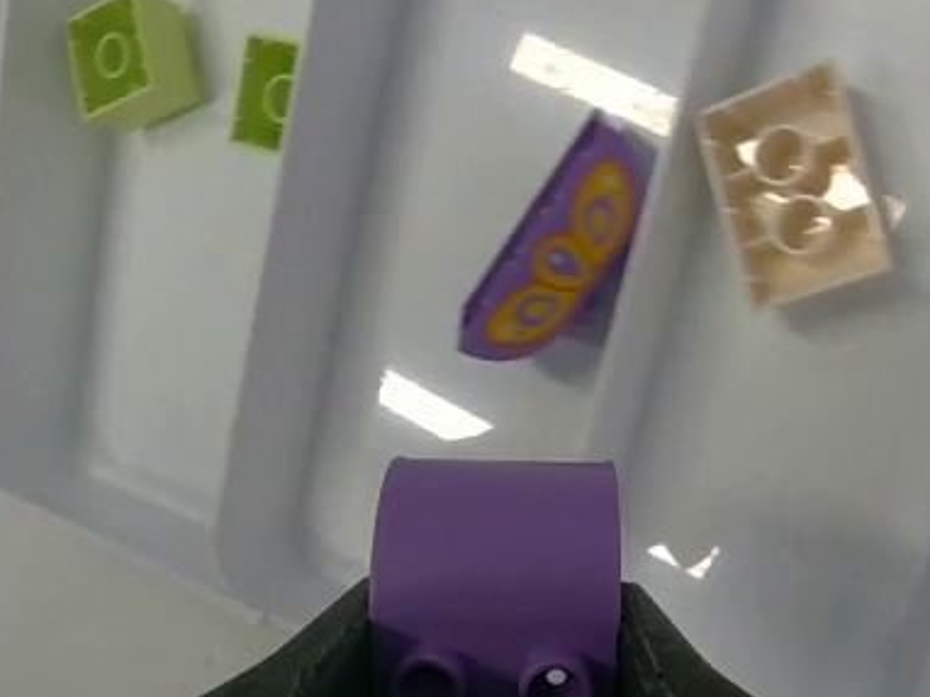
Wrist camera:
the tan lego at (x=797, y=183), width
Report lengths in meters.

roughly 0.031 m

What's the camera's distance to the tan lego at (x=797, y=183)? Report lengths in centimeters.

20.9 cm or so.

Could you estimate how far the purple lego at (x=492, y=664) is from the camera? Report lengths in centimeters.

Looks like 12.4 cm.

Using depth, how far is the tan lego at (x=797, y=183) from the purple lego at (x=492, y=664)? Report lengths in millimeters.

About 139 mm, straight-line.

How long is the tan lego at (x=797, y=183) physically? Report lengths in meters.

Looks like 0.047 m.

